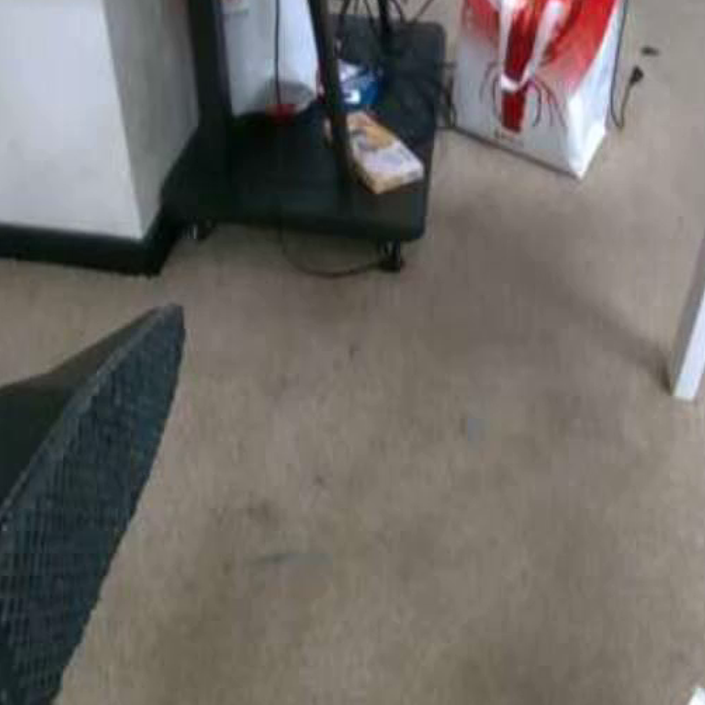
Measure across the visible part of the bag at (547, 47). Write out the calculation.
Physical size ~ 29.5 cm
Endpoints: (460, 34), (615, 57)
Size in pixels = sqrt((615 - 460)**2 + (57 - 34)**2) = 157 px
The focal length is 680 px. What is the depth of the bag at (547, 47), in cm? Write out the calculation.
Depth = focal length * physical size / size in pixels = 680 * 29.5 / 157 = 127.8 cm
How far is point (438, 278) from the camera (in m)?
1.092
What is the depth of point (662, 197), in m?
1.297
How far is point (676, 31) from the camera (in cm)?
188.3
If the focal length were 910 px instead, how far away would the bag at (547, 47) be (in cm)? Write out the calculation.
Depth = focal length * physical size / size in pixels = 910 * 29.5 / 157 = 171.0 cm
